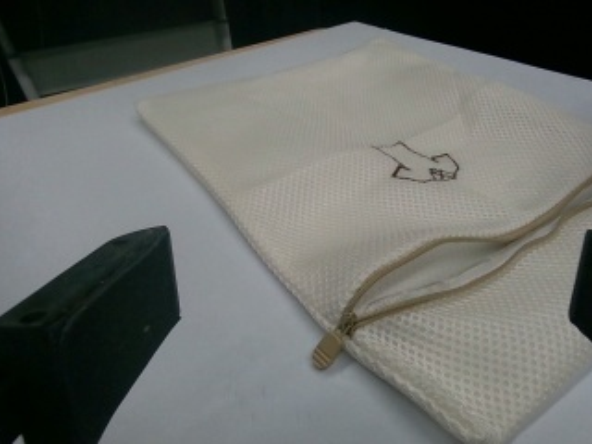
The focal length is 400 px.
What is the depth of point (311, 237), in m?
0.233
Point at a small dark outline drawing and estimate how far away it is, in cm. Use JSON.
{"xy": [420, 163], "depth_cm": 29.8}
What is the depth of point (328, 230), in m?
0.239
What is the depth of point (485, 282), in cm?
21.1
